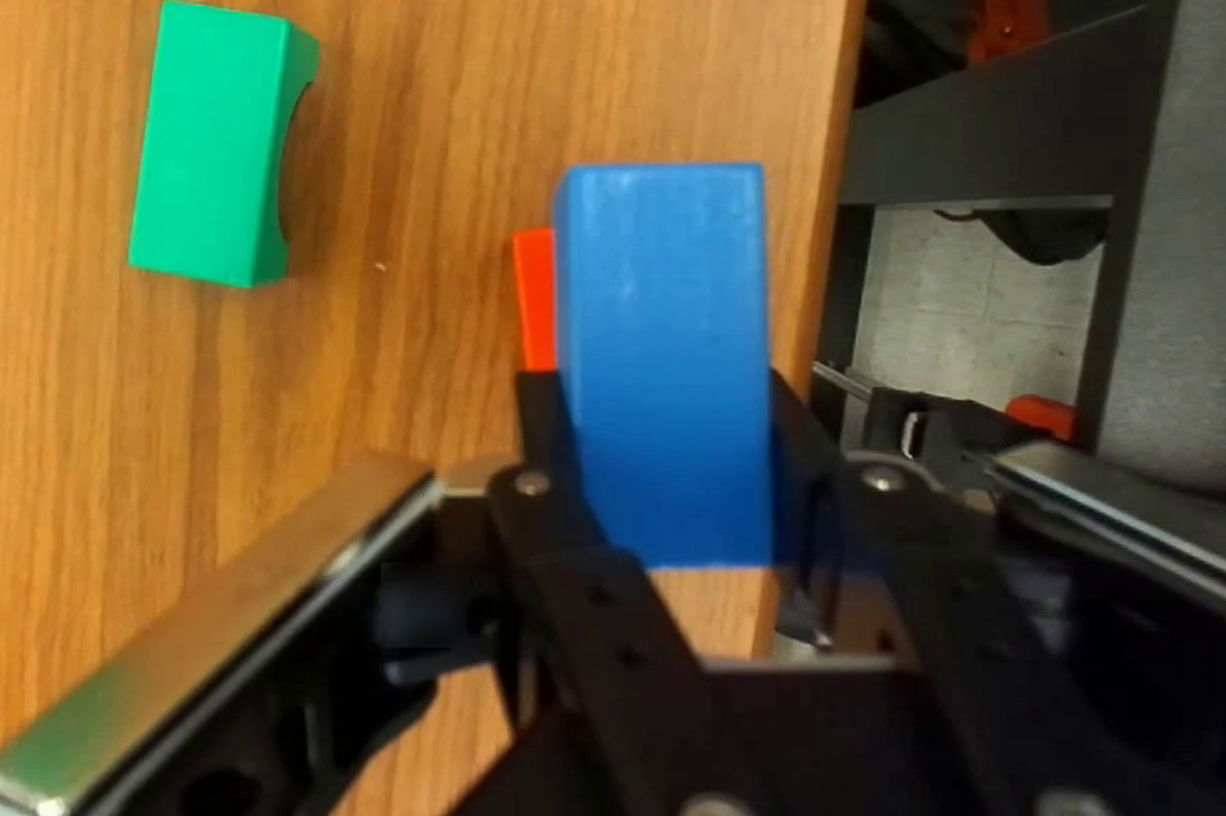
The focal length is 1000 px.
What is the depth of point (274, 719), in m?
0.10
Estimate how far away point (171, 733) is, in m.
0.08
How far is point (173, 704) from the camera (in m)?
0.09
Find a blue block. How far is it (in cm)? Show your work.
Pixel: (666, 338)
Edges: (655, 165), (663, 570)
Apparent size = √((663 - 655)² + (570 - 165)²) = 405 px
Physical size ≈ 6.2 cm
Distance from the camera = focal length × physical size / apparent size = 1000 × 6.2 / 405 = 15.3 cm
